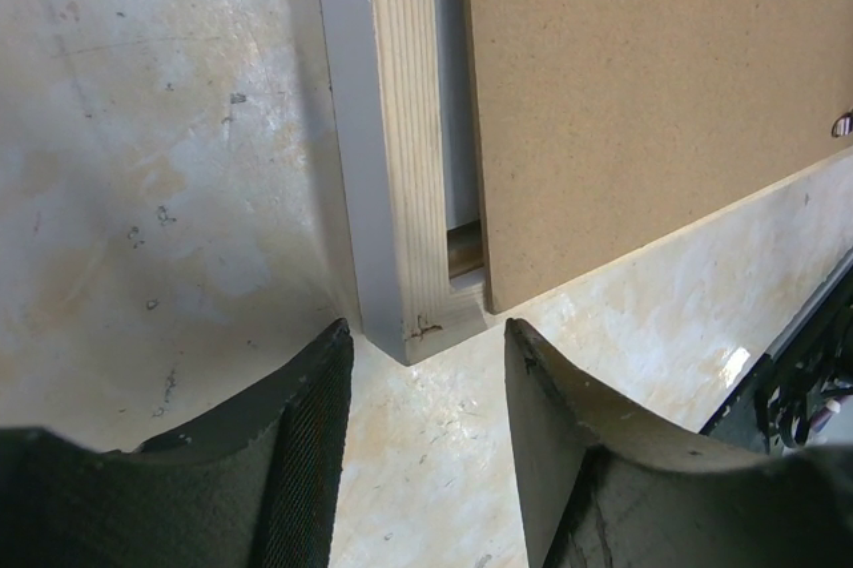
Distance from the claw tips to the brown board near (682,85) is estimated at 4.2 in.
